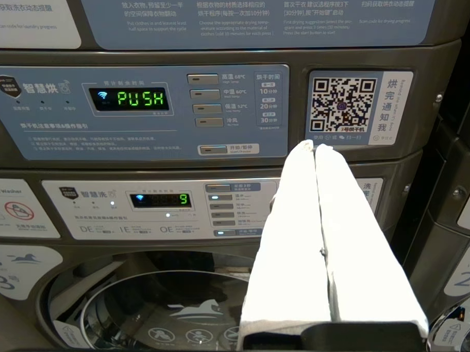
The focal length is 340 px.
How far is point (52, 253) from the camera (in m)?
0.492
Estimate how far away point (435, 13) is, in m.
0.288
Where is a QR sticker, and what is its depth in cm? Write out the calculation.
Location: (343, 95)
Endpoints: (312, 104), (372, 105)
Size in the image = sqrt((372 - 312)**2 + (105 - 104)**2) = 60 px
Physical size ~ 6.2 cm
Distance from the camera = focal length * physical size / size in the image = 340 * 6.2 / 60 = 35.1 cm
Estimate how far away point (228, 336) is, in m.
0.680
